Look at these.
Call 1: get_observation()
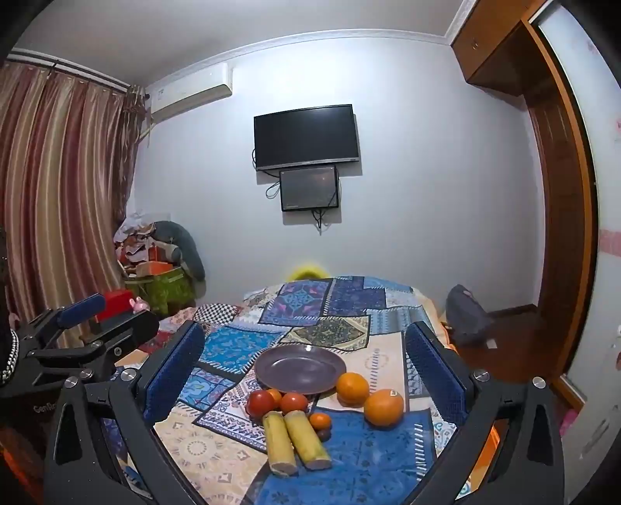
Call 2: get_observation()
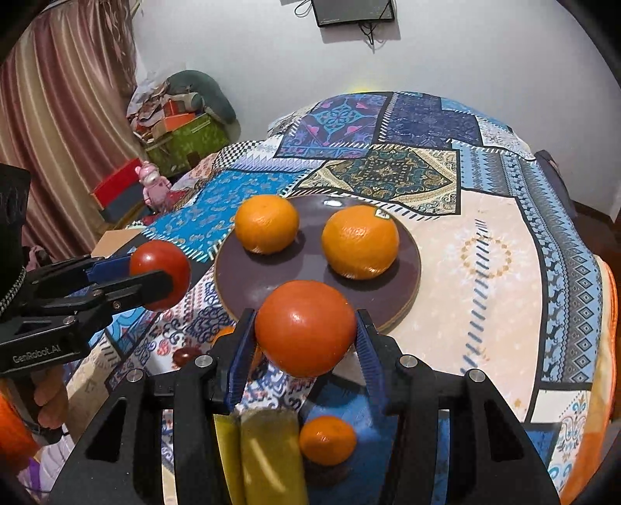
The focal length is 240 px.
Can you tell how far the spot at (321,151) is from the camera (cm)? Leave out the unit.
44
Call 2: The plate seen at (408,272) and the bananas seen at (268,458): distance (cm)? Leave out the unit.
18
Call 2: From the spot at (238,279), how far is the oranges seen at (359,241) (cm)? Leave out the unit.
12
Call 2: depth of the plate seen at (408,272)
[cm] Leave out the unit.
20
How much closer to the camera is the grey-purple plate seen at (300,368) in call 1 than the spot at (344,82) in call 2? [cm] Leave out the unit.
57
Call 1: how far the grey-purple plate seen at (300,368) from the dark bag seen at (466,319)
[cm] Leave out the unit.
142
